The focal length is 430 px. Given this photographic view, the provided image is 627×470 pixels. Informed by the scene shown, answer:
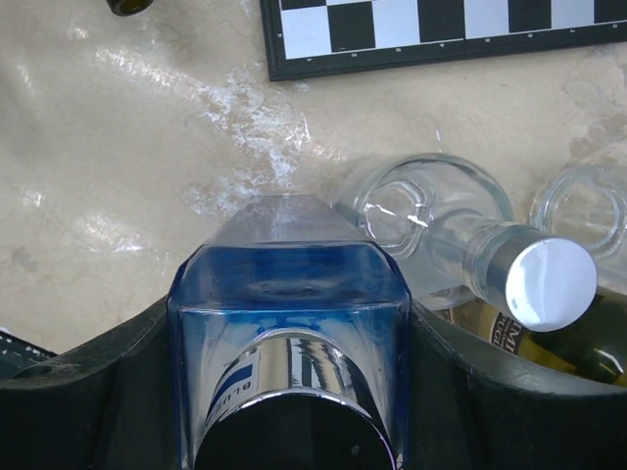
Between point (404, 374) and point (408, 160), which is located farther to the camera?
point (408, 160)

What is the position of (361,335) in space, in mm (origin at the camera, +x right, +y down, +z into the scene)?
(13, 27, 114)

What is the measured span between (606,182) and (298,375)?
0.395 meters

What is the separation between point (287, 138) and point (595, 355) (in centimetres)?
26.2

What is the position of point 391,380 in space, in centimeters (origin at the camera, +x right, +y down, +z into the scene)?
(2.2, 4.0, 11.8)

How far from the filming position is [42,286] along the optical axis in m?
0.362

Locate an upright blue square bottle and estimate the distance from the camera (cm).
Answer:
[287,284], 12.2 cm

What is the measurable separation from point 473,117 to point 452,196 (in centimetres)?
18.3

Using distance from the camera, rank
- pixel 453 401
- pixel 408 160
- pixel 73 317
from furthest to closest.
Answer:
1. pixel 73 317
2. pixel 408 160
3. pixel 453 401

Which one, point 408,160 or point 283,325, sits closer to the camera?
point 283,325

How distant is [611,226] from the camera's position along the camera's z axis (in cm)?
38.5

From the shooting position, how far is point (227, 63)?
34.9 centimetres

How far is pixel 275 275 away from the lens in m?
0.126

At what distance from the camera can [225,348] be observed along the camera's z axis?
0.110m

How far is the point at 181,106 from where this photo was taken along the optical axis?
1.150ft

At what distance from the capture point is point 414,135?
14.67 inches

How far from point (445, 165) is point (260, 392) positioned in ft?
0.609

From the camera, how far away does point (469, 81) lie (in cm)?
37.0
